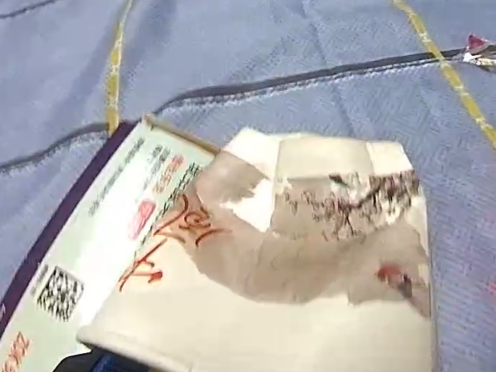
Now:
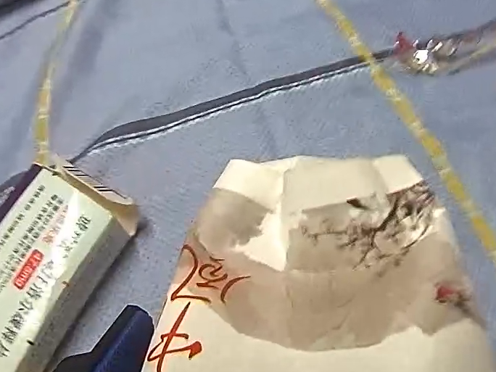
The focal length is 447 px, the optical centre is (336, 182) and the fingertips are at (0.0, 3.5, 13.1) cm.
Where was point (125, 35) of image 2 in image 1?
[199, 7]
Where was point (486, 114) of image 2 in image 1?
out of view
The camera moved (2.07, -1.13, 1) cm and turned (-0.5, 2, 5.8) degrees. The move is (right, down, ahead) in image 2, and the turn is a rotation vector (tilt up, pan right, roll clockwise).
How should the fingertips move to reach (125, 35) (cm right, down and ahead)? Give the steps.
In image 1: (199, 7)
Lens distortion: too large to triangulate
Depth by eye ≈ 21.6 cm
Right of the camera ≈ -11.5 cm
Down from the camera ≈ -8.0 cm
From the fingertips = (right, down, depth) - fingertips = (-11.5, -8.0, 21.6) - (0.0, 3.5, 13.1) = (-11.5, -11.5, 8.5) cm
Is that point where the fingertips would close? no
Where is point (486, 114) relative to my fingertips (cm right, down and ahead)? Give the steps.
In image 1: out of view, so can't triangulate
Depth by eye ≈ 17.6 cm
Right of the camera ≈ 6.2 cm
Down from the camera ≈ -2.8 cm
From the fingertips = (right, down, depth) - fingertips = (6.2, -2.8, 17.6) - (0.0, 3.5, 13.1) = (6.2, -6.3, 4.5) cm
Is that point where the fingertips would close? no
